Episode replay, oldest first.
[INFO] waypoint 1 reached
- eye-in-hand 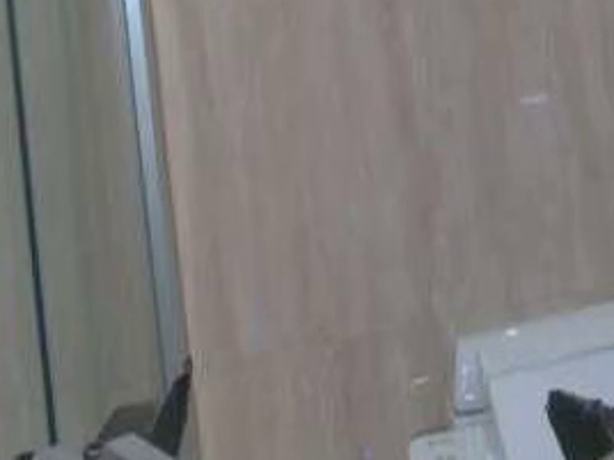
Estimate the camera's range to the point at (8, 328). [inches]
Roughly 29 inches

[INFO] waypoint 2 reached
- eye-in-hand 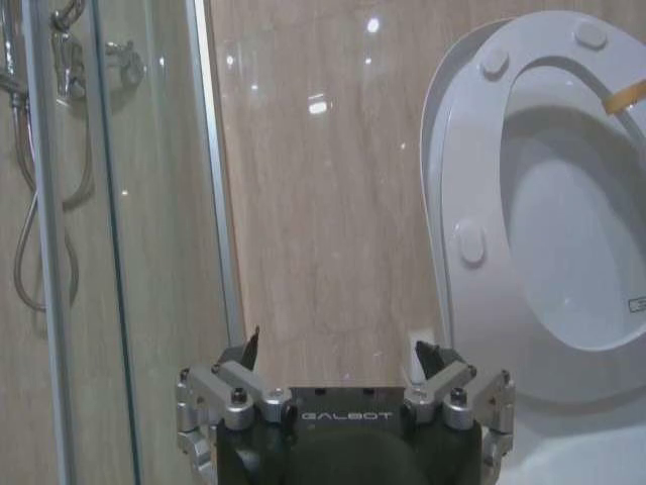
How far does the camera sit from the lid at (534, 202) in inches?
Roughly 21 inches

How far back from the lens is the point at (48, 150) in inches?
Roughly 15 inches

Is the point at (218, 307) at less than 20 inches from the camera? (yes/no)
No

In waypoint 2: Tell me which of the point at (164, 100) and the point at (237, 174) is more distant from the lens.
The point at (237, 174)

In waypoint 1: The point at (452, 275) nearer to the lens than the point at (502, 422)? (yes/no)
No

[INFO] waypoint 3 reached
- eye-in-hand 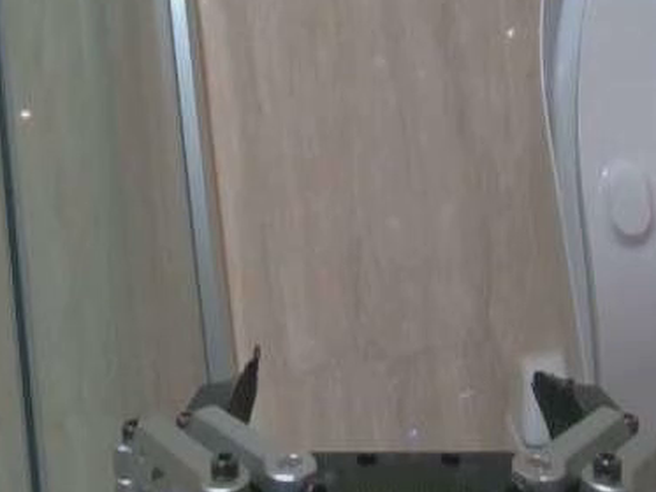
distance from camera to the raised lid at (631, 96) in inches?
Roughly 16 inches

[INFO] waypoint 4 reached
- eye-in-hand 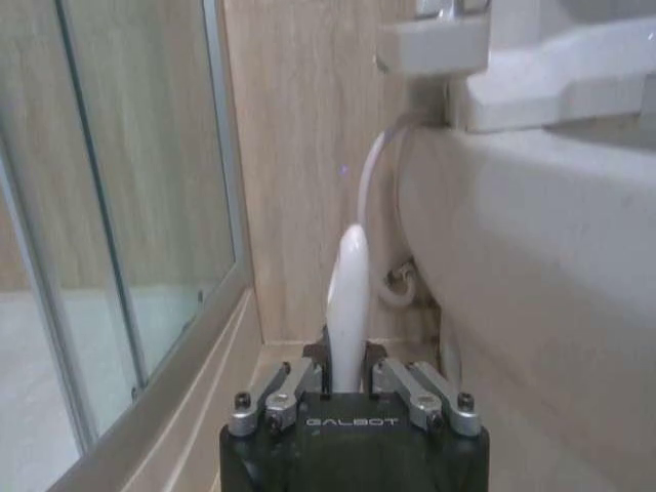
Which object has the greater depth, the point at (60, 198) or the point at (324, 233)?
The point at (324, 233)

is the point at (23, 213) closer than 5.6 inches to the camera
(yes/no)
No

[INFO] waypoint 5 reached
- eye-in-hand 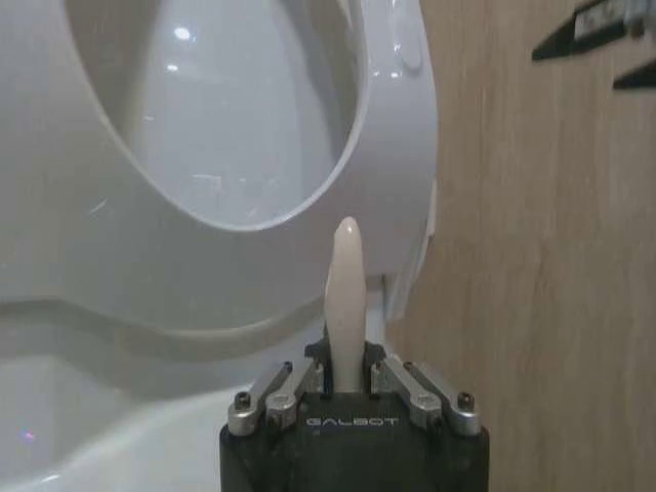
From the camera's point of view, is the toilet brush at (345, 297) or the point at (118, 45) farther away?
The point at (118, 45)

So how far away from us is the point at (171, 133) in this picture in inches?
Roughly 11 inches

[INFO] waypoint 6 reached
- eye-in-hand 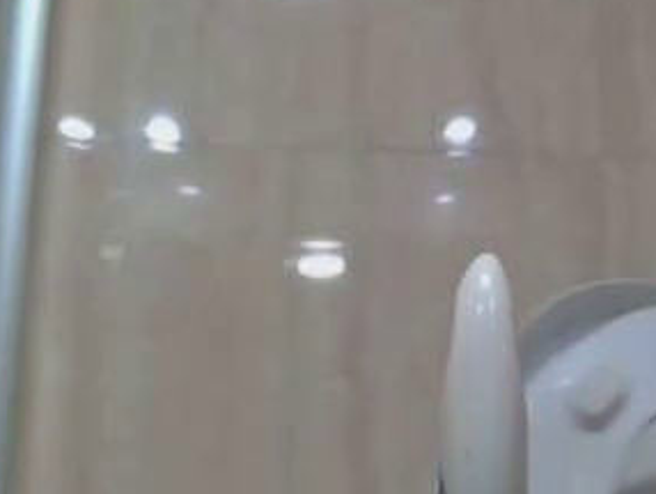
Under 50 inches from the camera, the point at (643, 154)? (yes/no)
Yes

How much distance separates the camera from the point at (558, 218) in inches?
Roughly 35 inches

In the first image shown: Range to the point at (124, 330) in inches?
Roughly 43 inches

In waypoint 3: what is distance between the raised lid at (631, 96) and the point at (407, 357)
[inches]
Roughly 17 inches

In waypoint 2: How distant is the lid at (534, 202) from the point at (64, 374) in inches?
Roughly 27 inches

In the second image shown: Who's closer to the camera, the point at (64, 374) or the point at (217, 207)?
The point at (64, 374)

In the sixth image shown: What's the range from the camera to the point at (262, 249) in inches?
Roughly 36 inches

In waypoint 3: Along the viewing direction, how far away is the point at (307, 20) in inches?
Roughly 33 inches

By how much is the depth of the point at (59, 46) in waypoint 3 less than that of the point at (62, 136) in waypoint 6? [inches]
15 inches

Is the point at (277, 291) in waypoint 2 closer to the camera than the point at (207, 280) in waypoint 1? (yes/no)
Yes

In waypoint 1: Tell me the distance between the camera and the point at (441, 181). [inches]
Roughly 43 inches

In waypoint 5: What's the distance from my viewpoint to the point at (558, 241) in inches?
Roughly 20 inches

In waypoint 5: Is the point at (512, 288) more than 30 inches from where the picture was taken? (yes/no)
No

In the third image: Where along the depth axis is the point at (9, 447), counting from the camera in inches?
Roughly 19 inches

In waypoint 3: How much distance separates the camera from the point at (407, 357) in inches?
Roughly 31 inches

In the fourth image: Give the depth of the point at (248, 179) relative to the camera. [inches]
Roughly 28 inches

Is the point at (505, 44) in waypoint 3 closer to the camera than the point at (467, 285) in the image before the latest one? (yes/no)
No

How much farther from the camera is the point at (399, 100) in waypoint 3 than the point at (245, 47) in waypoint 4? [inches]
6 inches

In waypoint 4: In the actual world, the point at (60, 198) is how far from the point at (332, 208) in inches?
Roughly 18 inches

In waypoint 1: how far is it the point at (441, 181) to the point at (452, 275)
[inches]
Roughly 4 inches

